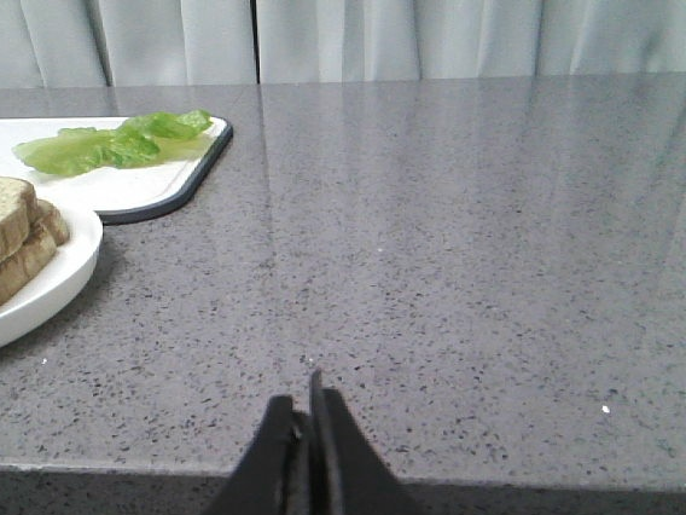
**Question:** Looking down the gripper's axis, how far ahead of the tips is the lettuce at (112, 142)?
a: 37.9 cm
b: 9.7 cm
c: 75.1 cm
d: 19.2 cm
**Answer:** a

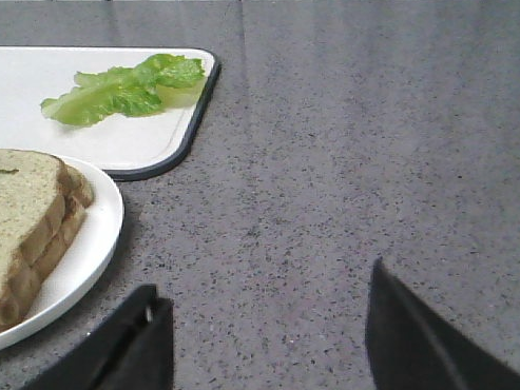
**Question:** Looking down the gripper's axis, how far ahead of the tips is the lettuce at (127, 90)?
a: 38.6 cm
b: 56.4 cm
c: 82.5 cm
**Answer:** a

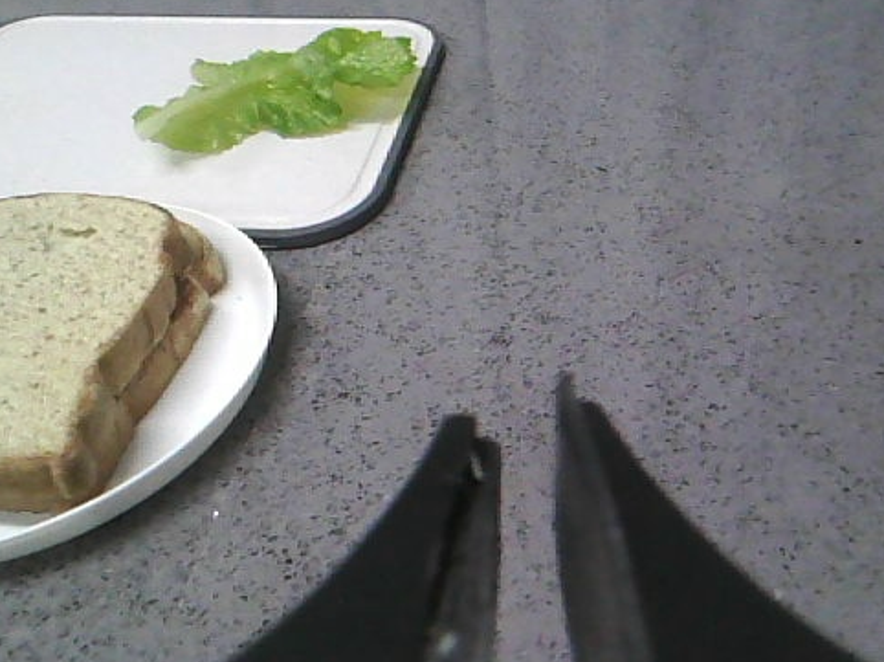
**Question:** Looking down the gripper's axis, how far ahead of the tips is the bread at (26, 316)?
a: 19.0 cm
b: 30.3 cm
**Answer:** a

